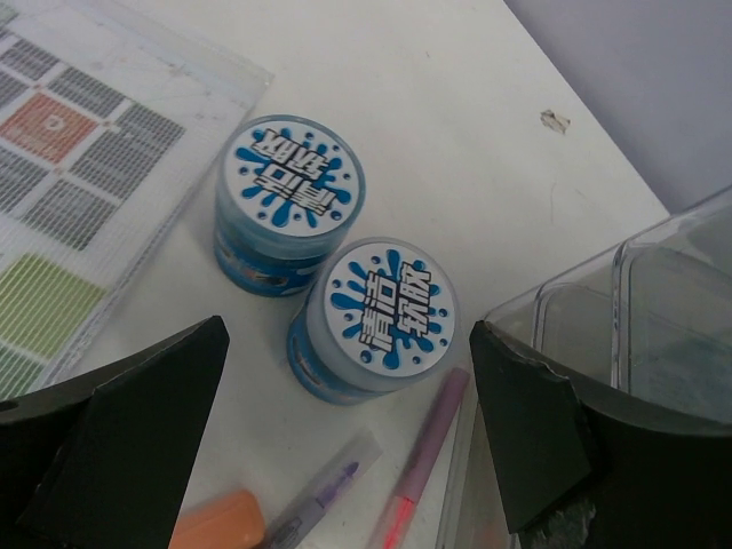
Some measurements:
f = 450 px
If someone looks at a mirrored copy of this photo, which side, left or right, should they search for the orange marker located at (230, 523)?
Right.

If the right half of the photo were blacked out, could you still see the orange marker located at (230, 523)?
Yes.

